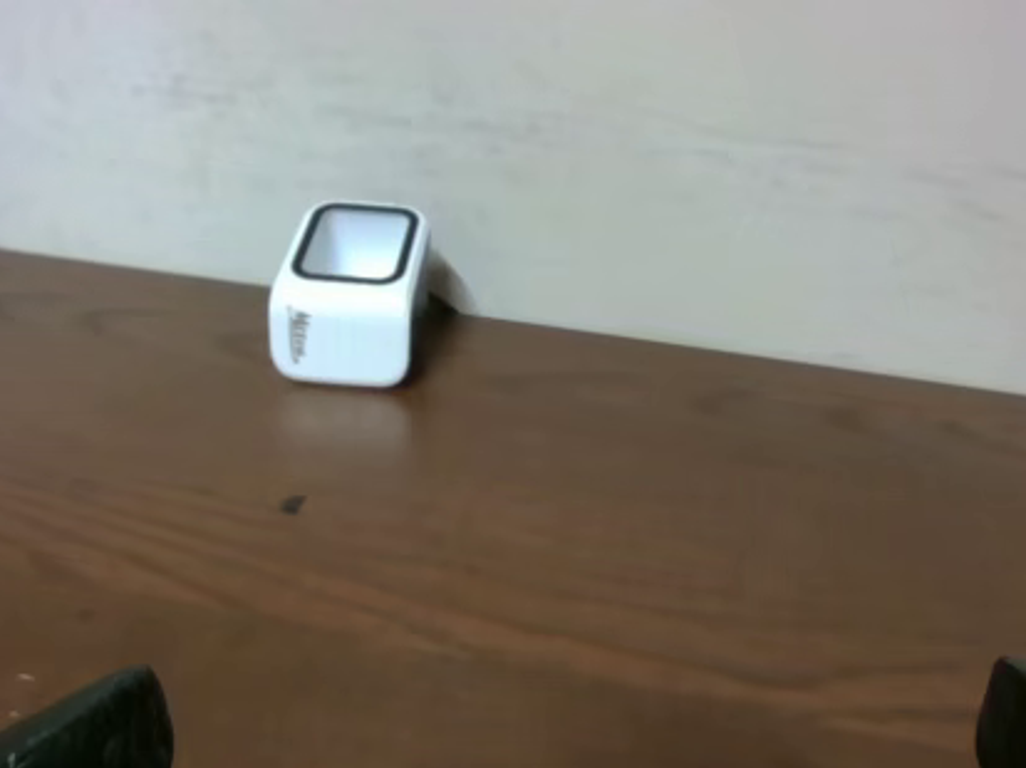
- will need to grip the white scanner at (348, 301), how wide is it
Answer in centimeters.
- 9.1 centimeters.
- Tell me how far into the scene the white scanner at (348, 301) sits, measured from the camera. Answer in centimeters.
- 48.3 centimeters.
